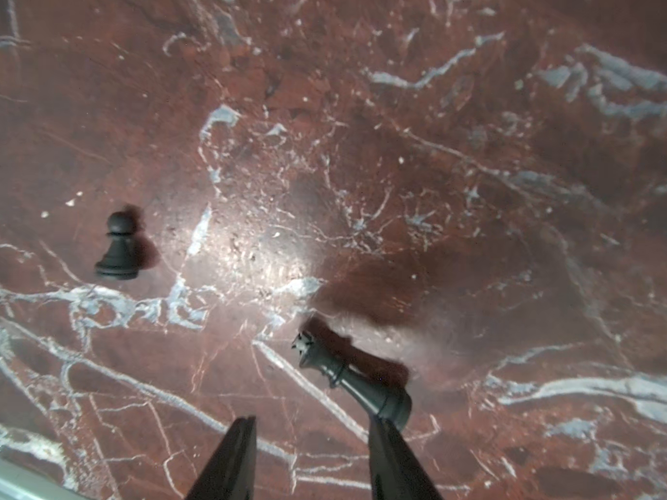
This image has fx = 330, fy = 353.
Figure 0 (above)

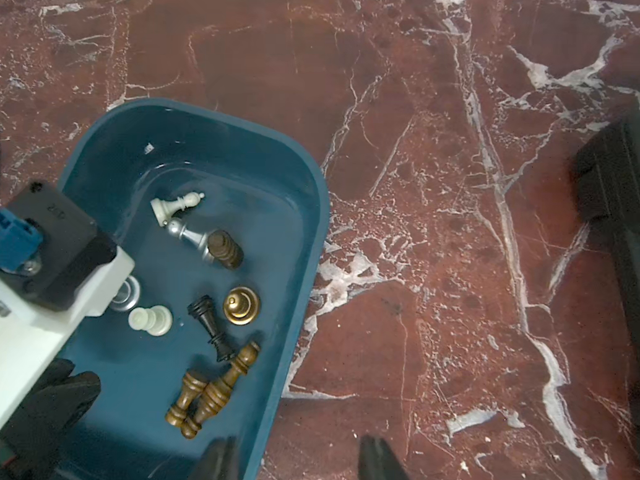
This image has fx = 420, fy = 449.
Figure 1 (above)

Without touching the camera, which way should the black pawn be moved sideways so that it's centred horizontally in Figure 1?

right

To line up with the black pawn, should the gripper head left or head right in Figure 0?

left

